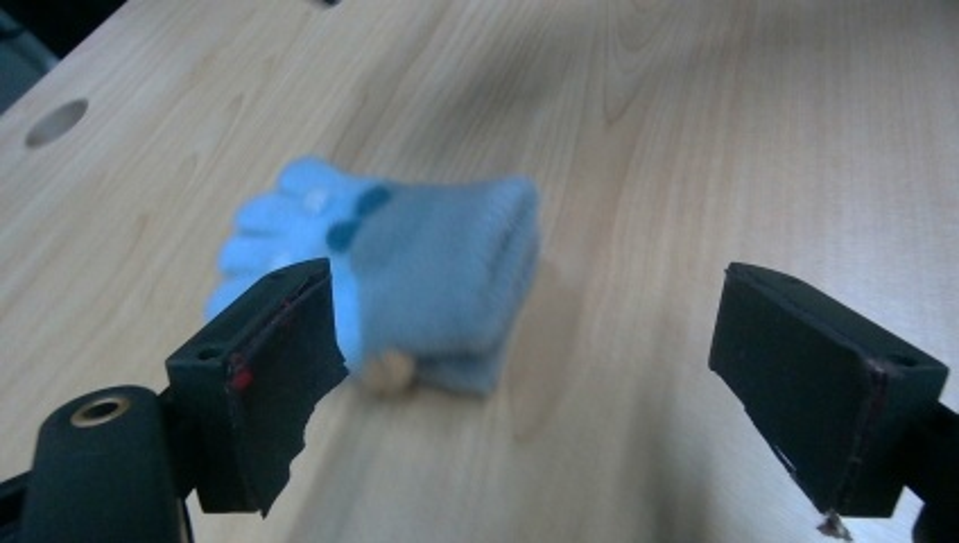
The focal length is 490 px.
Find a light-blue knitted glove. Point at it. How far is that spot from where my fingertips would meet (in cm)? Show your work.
Where the fingertips would meet: pixel (521, 304), depth ≈ 11.4 cm
Light-blue knitted glove: pixel (428, 245), depth ≈ 14.8 cm
Ahead = object depth - fingertip depth = 14.8 - 11.4 = 3.4 cm
Right of the fingertips ≈ -2.5 cm
Down from the fingertips ≈ -1.5 cm
Straight-line distance = sqrt(ahead^2 + right^2 + down^2) = sqrt(3.4^2 + (-2.5)^2 + (-1.5)^2) = 4.5 cm
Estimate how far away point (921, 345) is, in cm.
12.3
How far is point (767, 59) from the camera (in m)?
0.191
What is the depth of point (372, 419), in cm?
15.4
